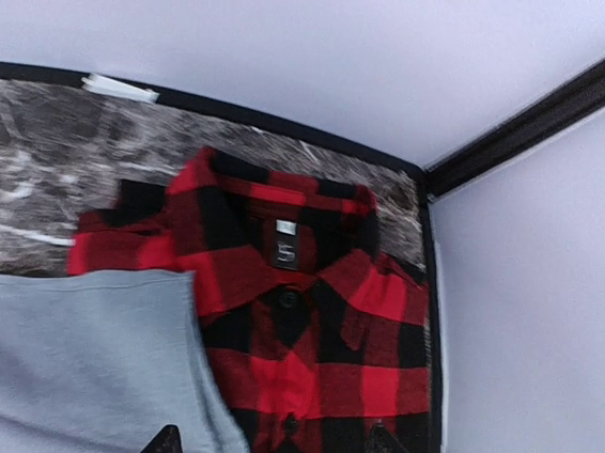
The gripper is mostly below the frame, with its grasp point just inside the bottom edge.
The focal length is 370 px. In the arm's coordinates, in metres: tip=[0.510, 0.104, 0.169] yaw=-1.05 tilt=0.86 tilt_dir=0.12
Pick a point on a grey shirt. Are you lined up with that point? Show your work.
Grey shirt: pixel (64, 371)
Spot straight below the gripper: (198, 412)
Gap right in the image ≈ -0.074 m
Gap up in the image ≈ 0.016 m
Image right, in the arm's axes = (cos(yaw), sin(yaw)) = (cos(-1.05), sin(-1.05)) = (0.498, -0.867)
Image up, in the arm's axes = (-sin(yaw), cos(yaw)) = (0.867, 0.498)
Move = gap right × image right + gap up × image up = -0.074 × (0.498, -0.867) + 0.016 × (0.867, 0.498) = (-0.023, 0.072) m
Target = tip + move = (0.510, 0.104) + (-0.023, 0.072) = (0.487, 0.176) m
Length of the move = √((-0.023)² + 0.072²) = 0.076 m
Lined up (within 0.02 m)? 0.076 ≥ 0.02, so no
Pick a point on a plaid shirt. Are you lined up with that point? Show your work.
Plaid shirt: pixel (314, 344)
Spot straight below the gripper: (198, 412)
Gap right in the image ≈ 0.080 m
Gap up in the image ≈ 0.042 m
Image right, in the arm's axes = (cos(yaw), sin(yaw)) = (cos(-1.05), sin(-1.05)) = (0.498, -0.867)
Image up, in the arm's axes = (-sin(yaw), cos(yaw)) = (0.867, 0.498)
Move = gap right × image right + gap up × image up = 0.080 × (0.498, -0.867) + 0.042 × (0.867, 0.498) = (0.076, -0.048) m
Target = tip + move = (0.510, 0.104) + (0.076, -0.048) = (0.586, 0.056) m
Length of the move = √(0.076² + (-0.048)²) = 0.090 m
Lined up (within 0.02 m)? 0.090 ≥ 0.02, so no
